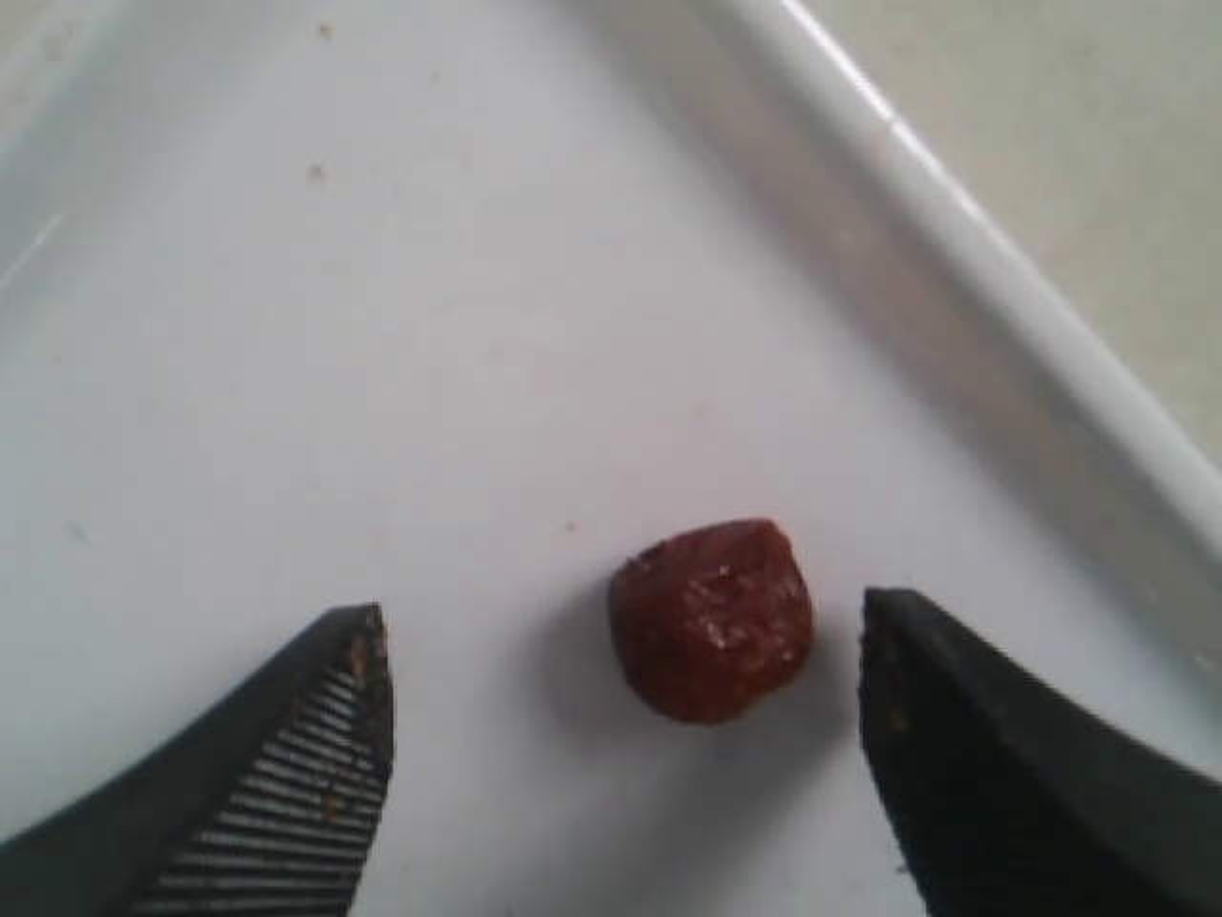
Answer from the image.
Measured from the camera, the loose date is 111 mm away.
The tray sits 116 mm from the camera.
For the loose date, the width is 26 mm.
